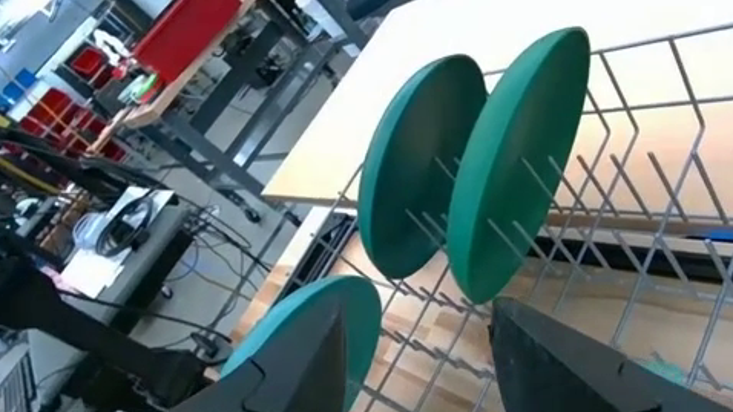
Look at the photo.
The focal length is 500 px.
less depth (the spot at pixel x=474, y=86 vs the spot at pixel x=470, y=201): The spot at pixel x=470, y=201
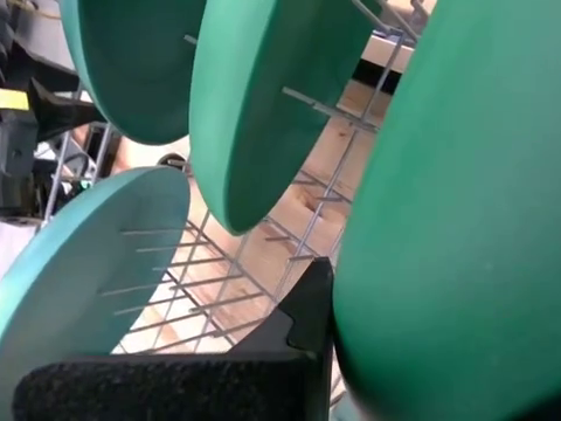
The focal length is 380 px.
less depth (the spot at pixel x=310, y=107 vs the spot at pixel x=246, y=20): The spot at pixel x=246, y=20
